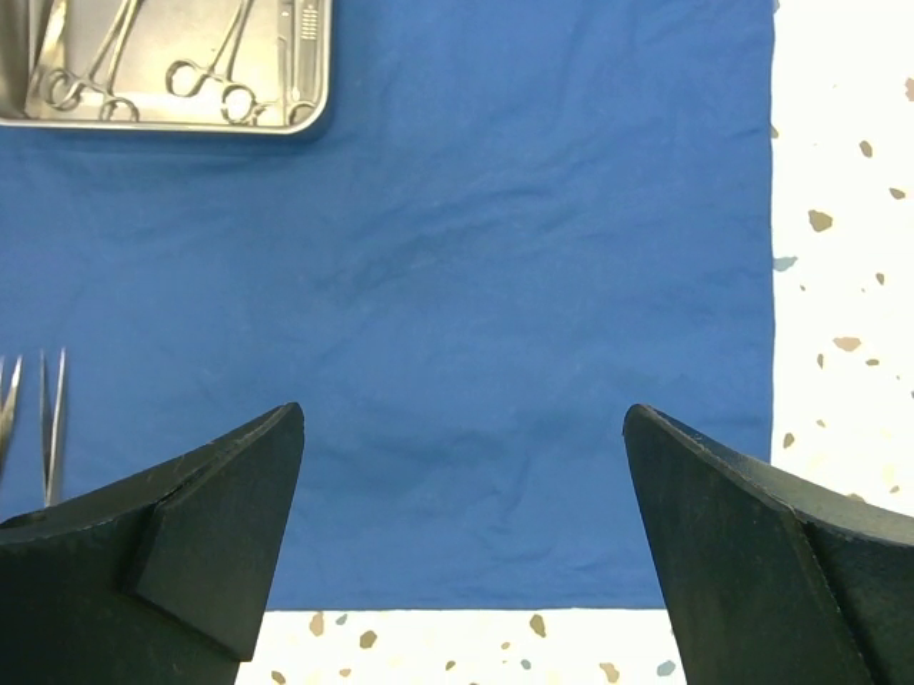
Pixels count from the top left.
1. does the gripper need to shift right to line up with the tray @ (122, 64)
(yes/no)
no
